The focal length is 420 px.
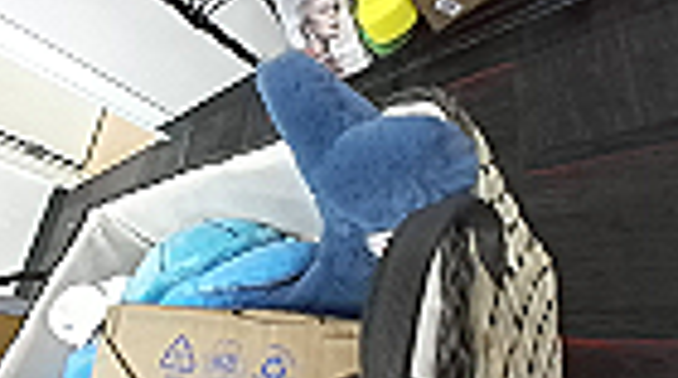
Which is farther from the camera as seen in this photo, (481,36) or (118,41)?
(118,41)

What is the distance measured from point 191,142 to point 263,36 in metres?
0.754

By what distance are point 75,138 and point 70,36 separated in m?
1.549

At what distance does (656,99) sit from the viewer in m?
0.821

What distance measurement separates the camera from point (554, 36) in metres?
1.004

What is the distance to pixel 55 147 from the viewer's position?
2685 mm

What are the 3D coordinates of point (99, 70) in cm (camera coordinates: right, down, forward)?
(-99.0, -49.1, 166.9)

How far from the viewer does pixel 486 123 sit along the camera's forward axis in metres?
1.022

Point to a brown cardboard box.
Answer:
[230, 356]

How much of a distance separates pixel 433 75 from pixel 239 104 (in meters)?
0.945

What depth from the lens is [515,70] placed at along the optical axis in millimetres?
1032

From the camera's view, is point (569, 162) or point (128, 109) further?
point (128, 109)

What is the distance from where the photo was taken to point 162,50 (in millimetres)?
1569

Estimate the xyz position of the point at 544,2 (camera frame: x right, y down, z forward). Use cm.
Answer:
(38.0, -34.6, 82.1)

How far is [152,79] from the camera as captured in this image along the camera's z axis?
67.56 inches

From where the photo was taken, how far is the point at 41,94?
2.630 metres

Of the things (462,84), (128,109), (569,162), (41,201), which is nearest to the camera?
(569,162)

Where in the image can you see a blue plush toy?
(355, 181)

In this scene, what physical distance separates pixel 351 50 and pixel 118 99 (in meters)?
1.288
